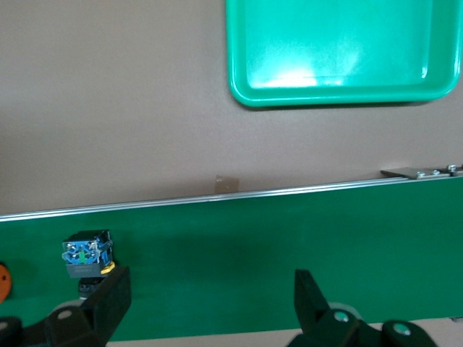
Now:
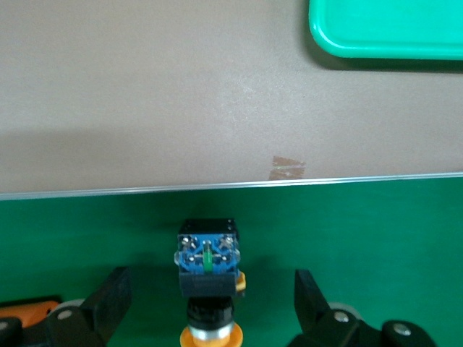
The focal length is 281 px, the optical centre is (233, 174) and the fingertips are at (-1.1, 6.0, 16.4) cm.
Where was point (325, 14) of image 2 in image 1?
[239, 77]
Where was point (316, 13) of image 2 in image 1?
[232, 78]
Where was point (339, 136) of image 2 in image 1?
[263, 159]
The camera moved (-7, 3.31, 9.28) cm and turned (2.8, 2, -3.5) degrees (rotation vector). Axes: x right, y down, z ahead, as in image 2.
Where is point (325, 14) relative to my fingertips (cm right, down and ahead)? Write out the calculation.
Same point in image 1: (239, 77)
Lens distortion: small
With the camera's turn undone = (239, 77) rotated by (-2.8, -2, 3.5) degrees = (235, 92)
Parallax in x = 235 - 325 = -90 px
Pixels from centre = 235 - 233 = 2 px
Depth = (focal length * move right - pixels from centre * move ahead) / parallax = (281 * (-7) - 2 * 9.28) / (-90) = (-1967 - 18.56) / (-90) = -1985.56 / (-90) = 22.1 cm
Right of the camera ~ 7.3 cm
Down from the camera ~ -12.8 cm
From the fingertips = (right, down, depth) - fingertips = (7.3, -12.8, 22.1) - (-1.1, 6.0, 16.4) = (8.4, -18.8, 5.7) cm
Would closing now pinch that exact spot? no
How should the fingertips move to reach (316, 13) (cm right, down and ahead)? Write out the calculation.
Same point in image 1: (232, 78)
Lens distortion: small
With the camera's turn undone = (232, 78) rotated by (-2.8, -2, 3.5) degrees = (228, 93)
Parallax in x = 228 - 316 = -88 px
Pixels from centre = 228 - 233 = -5 px
Depth = (focal length * move right - pixels from centre * move ahead) / parallax = (281 * (-7) - (-5) * 9.28) / (-88) = (-1967 - (-46.4)) / (-88) = -1920.6 / (-88) = 21.8 cm
Right of the camera ~ 6.5 cm
Down from the camera ~ -12.7 cm
From the fingertips = (right, down, depth) - fingertips = (6.5, -12.7, 21.8) - (-1.1, 6.0, 16.4) = (7.6, -18.7, 5.4) cm
Would closing now pinch that exact spot? no
